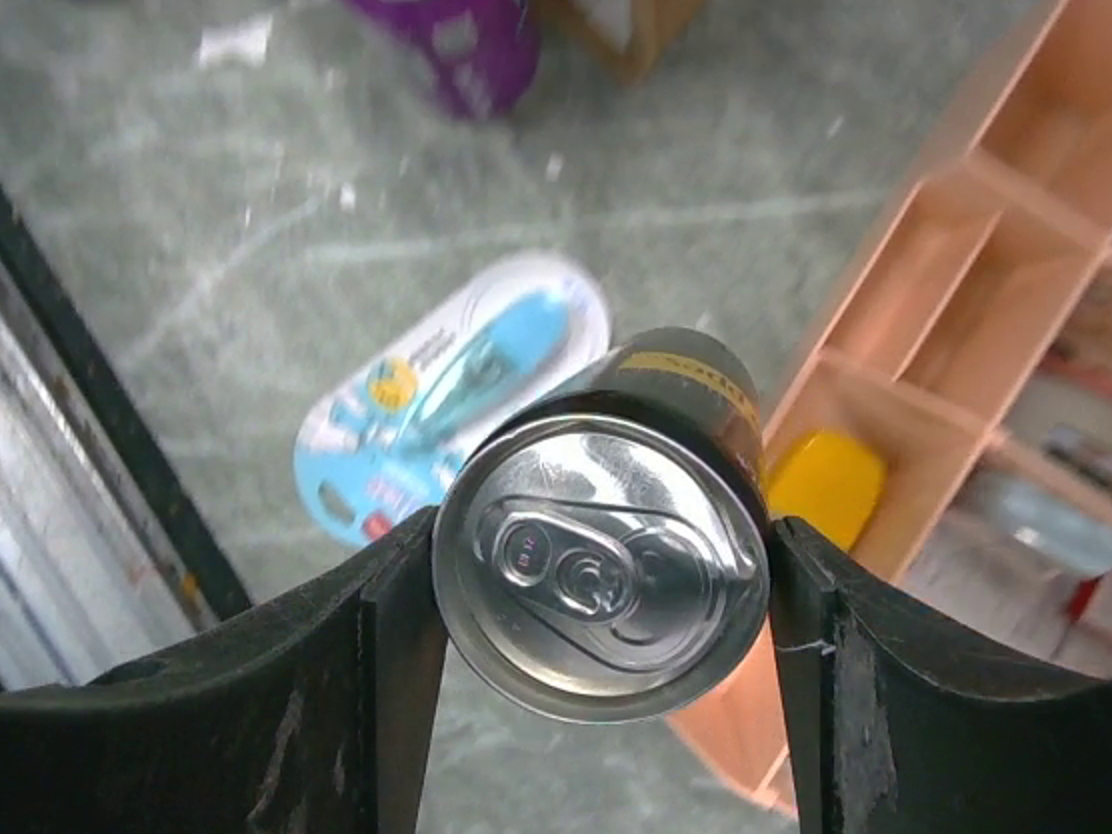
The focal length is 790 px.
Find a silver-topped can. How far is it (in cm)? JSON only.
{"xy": [603, 569], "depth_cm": 12.5}
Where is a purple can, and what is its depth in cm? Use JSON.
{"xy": [457, 9], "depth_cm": 25.4}
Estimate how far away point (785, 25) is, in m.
0.357
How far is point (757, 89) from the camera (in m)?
0.359
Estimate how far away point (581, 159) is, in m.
0.359
